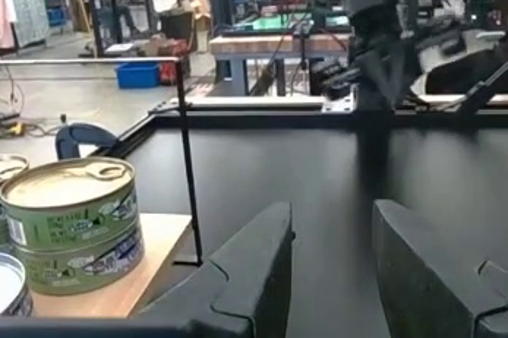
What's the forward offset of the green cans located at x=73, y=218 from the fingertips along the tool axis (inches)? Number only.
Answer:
6.6
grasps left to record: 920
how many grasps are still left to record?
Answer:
920 grasps
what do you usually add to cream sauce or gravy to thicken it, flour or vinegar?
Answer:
flour
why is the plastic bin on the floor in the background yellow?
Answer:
it's actually blue, not yellow.
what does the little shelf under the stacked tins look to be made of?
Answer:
light-coloured wood
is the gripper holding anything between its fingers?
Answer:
no, there's nothing between its fingers.
